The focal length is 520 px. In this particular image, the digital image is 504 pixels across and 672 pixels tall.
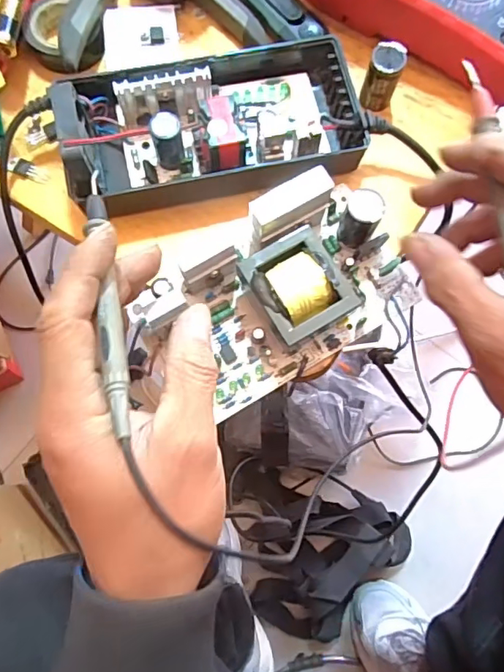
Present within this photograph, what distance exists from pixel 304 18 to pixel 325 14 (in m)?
0.026

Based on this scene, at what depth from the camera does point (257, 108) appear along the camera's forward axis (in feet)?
1.104

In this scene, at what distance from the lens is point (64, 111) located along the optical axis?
0.939 feet

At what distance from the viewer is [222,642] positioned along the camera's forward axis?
56.5cm

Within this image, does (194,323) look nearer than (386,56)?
Yes

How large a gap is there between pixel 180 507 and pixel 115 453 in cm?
3.4

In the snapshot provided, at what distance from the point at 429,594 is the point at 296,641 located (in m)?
0.208

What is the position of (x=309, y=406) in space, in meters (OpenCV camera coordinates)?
(0.081, 0.099, 0.729)

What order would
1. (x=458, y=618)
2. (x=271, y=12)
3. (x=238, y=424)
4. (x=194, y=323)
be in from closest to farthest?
1. (x=194, y=323)
2. (x=271, y=12)
3. (x=458, y=618)
4. (x=238, y=424)

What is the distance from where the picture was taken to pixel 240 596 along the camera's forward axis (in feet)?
2.044

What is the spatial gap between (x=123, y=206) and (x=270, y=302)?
136 millimetres

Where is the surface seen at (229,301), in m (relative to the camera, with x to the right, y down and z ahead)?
(-0.013, -0.020, 0.312)

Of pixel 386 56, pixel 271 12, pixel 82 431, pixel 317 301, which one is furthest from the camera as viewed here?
pixel 271 12

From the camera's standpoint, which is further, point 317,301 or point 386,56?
point 386,56

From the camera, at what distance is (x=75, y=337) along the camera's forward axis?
0.697 feet

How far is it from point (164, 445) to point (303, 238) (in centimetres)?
14.0

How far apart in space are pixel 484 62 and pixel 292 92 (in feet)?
0.405

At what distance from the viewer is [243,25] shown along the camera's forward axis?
351 mm

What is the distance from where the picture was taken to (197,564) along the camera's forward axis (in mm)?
221

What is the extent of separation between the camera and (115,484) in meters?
0.205

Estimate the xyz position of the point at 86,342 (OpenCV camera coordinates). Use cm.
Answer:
(-6.8, 0.3, 21.6)

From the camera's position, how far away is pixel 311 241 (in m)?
0.288
